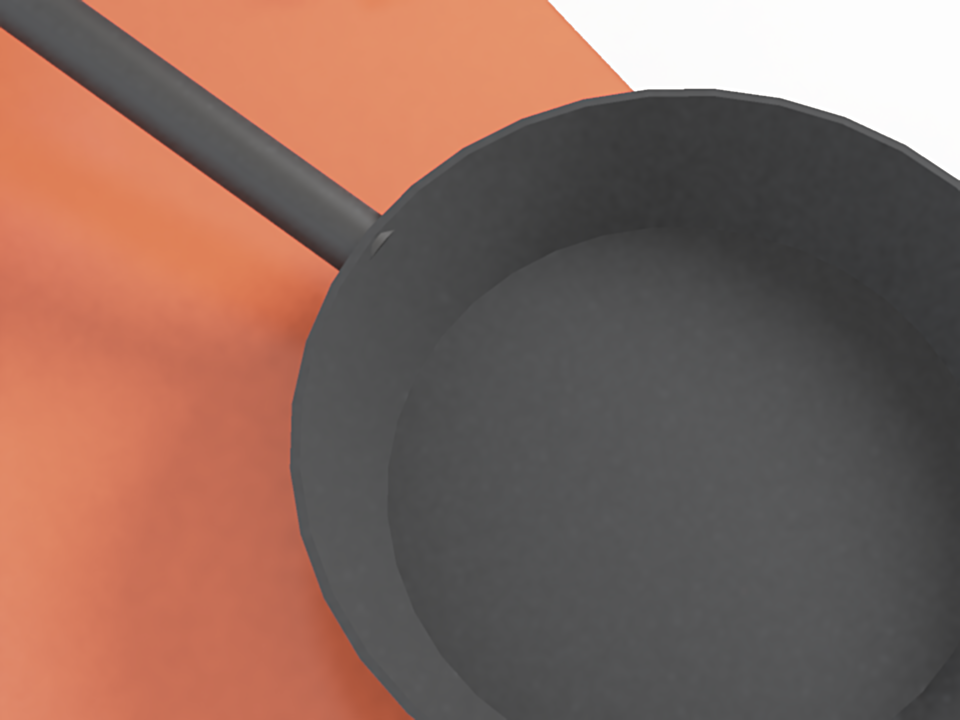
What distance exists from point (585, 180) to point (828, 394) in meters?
0.103

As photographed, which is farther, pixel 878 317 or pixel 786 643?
pixel 878 317

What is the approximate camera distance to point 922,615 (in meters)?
0.723

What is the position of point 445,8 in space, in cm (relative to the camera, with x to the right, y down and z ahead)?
(-1.2, -12.0, 82.8)

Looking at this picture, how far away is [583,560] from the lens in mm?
732

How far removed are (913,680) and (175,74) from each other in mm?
290

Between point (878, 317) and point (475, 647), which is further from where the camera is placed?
point (878, 317)

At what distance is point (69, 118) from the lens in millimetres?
808

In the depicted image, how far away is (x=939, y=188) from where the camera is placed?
74.6 cm

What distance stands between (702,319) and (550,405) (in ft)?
0.188

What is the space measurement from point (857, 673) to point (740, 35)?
23.1 centimetres

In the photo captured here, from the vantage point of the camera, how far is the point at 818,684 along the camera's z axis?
71.4cm

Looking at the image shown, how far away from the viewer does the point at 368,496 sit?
0.731 m

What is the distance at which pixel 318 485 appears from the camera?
2.318 feet

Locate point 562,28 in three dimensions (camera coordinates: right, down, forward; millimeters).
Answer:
(28, -113, 824)

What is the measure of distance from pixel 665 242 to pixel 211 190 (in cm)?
15.0

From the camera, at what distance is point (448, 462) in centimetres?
74.6

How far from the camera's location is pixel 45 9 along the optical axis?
2.448 ft

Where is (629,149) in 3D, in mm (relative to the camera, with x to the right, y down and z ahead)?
(47, -67, 767)
